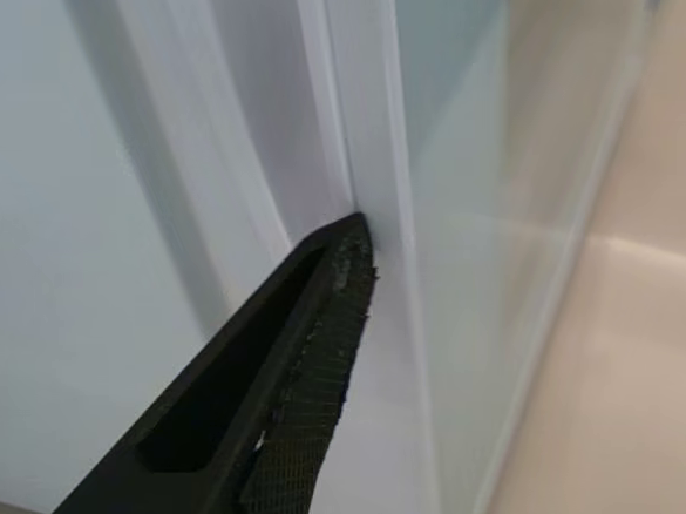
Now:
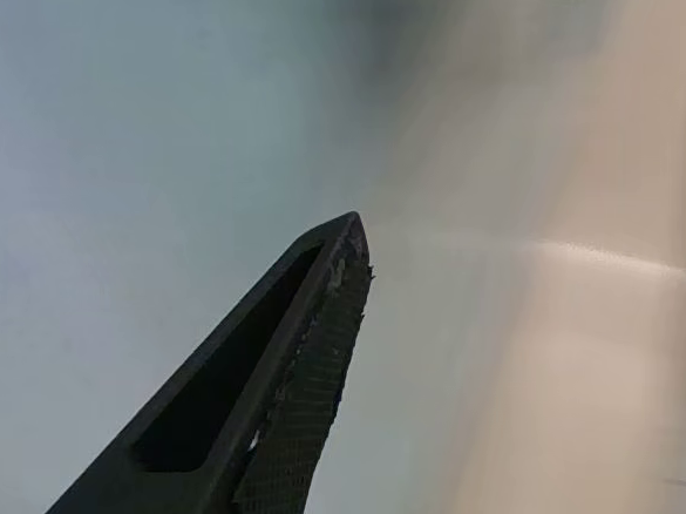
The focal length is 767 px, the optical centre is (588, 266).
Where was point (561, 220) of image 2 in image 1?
[631, 193]
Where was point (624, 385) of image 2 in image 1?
out of view
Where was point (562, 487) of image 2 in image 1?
[639, 474]
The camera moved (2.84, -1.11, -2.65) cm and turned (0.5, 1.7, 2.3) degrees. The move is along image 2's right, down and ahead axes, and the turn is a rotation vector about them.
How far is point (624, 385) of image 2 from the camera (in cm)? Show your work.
Match in image 1: out of view, so can't triangulate
Depth ≈ 40.4 cm
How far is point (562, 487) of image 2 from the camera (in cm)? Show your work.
Match in image 1: (639, 474)
Lens distortion: small
Without the rotation = (639, 474) rotated by (-0.5, -1.7, -2.3) degrees = (625, 479)
Parallax in x = 625 - 562 = 63 px
Pixels from centre = 625 - 588 = 37 px
Depth = (focal length · move right - pixels from centre · move ahead) / parallax = (767 · 2.84 - 37 · (-2.65)) / 63 = (2178.28 - (-98.05)) / 63 = 2276.33 / 63 = 36.1 cm
